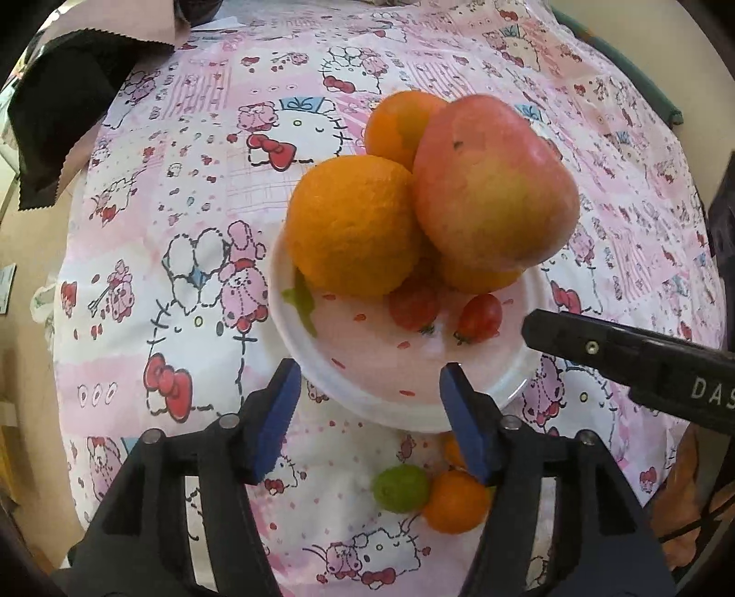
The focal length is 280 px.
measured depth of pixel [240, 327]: 164 mm.
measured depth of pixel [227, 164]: 209 mm.
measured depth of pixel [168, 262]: 172 mm.
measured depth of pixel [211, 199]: 195 mm.
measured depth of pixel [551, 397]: 185 mm.
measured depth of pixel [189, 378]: 143 mm.
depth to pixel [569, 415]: 178 mm.
